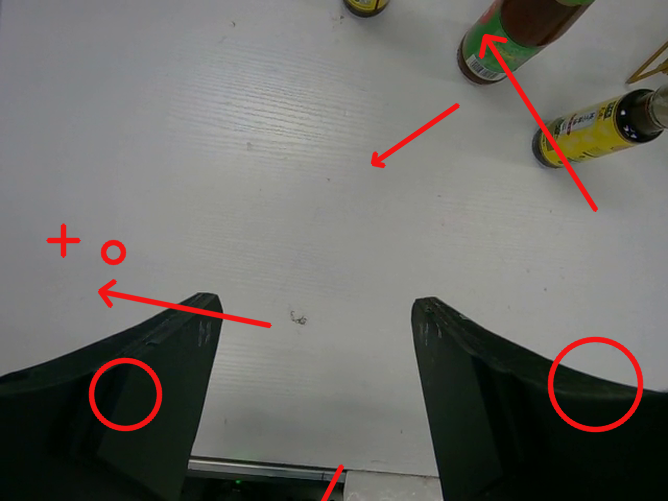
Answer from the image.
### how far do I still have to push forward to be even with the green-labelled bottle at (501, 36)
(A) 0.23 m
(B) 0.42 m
A

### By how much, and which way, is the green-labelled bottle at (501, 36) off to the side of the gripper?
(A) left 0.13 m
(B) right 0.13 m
B

